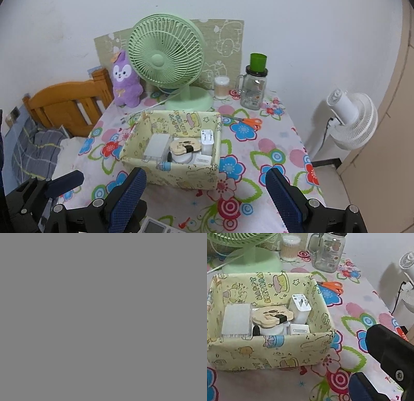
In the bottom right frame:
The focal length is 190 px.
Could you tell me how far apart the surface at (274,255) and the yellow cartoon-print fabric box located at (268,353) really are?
Around 0.370 metres, point to point.
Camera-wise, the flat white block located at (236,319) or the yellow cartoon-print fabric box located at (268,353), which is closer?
The yellow cartoon-print fabric box is the nearer one.
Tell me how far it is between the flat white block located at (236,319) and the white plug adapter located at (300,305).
About 0.123 metres, straight-line.
